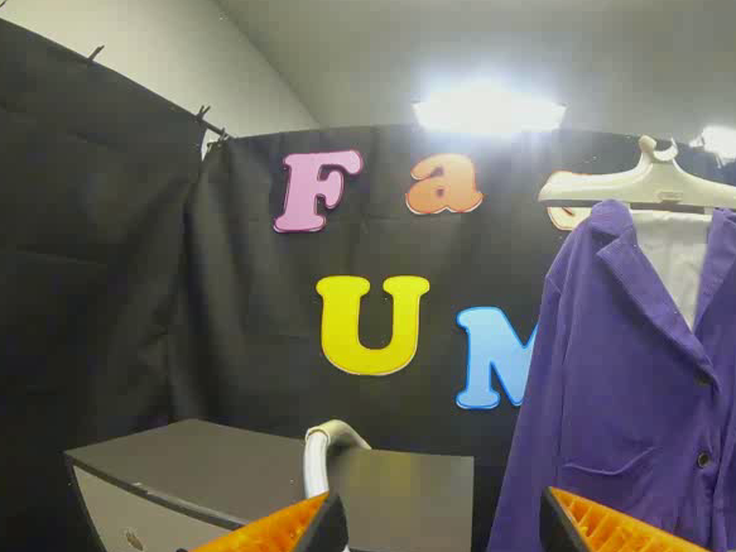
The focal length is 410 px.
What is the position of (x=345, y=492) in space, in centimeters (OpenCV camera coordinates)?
(-3.8, 29.1, 43.1)

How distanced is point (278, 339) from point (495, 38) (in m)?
2.457

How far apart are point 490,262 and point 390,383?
480 millimetres

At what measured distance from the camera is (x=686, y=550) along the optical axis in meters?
0.062

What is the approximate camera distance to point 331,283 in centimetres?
121.1

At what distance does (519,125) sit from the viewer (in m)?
1.267

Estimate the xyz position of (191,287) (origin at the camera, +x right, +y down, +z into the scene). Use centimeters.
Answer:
(-54.1, 2.6, 118.4)

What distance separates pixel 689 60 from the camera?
1769 mm

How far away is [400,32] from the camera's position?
2244mm

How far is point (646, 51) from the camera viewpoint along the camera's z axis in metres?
1.868

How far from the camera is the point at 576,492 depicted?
40.2 centimetres

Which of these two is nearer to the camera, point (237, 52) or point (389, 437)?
point (389, 437)

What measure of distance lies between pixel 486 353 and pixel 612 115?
9.580 ft

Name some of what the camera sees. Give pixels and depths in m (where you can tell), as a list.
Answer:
- purple jacket (652, 404): 0.400 m
- white hanger (657, 182)
- dark cabinet (331, 481)

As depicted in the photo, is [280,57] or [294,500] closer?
[294,500]

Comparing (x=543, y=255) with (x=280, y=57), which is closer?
(x=543, y=255)

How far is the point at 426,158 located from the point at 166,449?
1160 mm

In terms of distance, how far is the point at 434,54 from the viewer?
96.47 inches
